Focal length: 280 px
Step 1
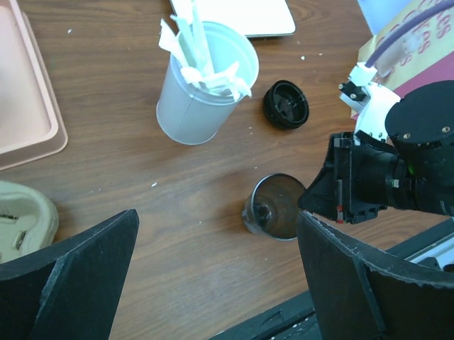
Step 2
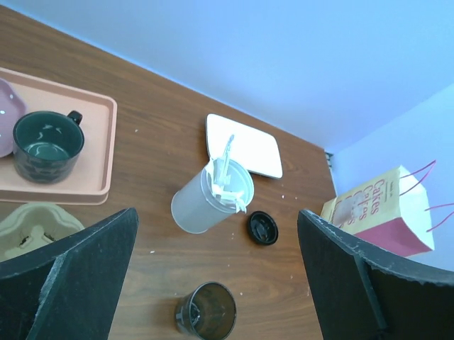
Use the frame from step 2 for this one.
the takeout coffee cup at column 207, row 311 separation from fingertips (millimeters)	427
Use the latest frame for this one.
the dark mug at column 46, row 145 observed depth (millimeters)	451
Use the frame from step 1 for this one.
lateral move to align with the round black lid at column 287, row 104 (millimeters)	117 right
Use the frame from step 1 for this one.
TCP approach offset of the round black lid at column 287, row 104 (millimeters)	367
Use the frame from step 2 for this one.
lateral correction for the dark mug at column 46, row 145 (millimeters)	295 left
